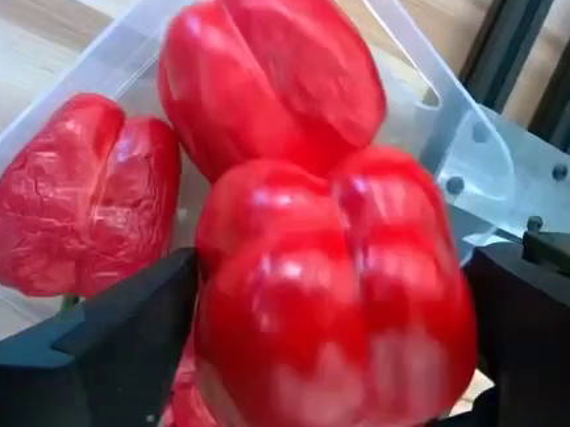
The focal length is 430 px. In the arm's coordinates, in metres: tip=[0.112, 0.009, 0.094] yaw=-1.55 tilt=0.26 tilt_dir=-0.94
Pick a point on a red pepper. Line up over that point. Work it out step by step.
Red pepper: at (333, 313)
Where the gripper would land: (344, 273)
Gap right in the image ≈ -0.011 m
Gap up in the image ≈ 0.003 m
Image right, in the arm's axes = (cos(yaw), sin(yaw)) = (cos(-1.55), sin(-1.55)) = (0.021, -1.000)
Image up, in the arm's axes = (-sin(yaw), cos(yaw)) = (1.000, 0.021)
Move = gap right · image right + gap up · image up = -0.011 · (0.021, -1.000) + 0.003 · (1.000, 0.021) = (0.003, 0.011) m
Goal = tip + move = (0.112, 0.009) + (0.003, 0.011) = (0.115, 0.020) m
Distance to move = √(0.003² + 0.011²) = 0.011 m
Lined up to begin with (within 0.02 m)? 0.011 < 0.02, so yes
